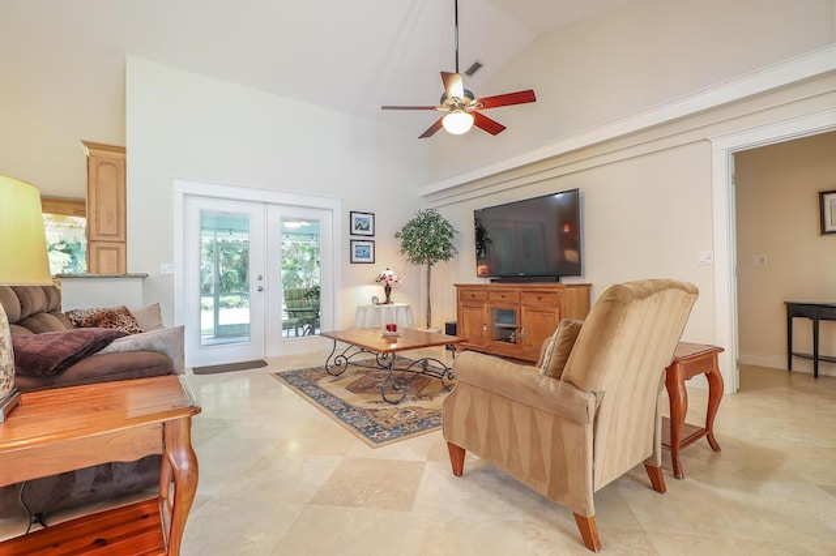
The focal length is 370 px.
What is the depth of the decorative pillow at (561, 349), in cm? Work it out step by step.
Edge pixels: (570, 319), (545, 376)
Physical span ≈ 25.8 cm
Apparent span = √((570 - 545)² + (376 - 319)²) = 62 px
Distance from the camera = focal length · physical span / apparent span = 370 · 25.8 / 62 = 154.0 cm
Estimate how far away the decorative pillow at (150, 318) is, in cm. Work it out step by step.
Edge pixels: (136, 323), (161, 313)
Physical span ≈ 24.2 cm
Apparent span = √((161 - 136)² + (323 - 313)²) = 27 px
Distance from the camera = focal length · physical span / apparent span = 370 · 24.2 / 27 = 331.6 cm
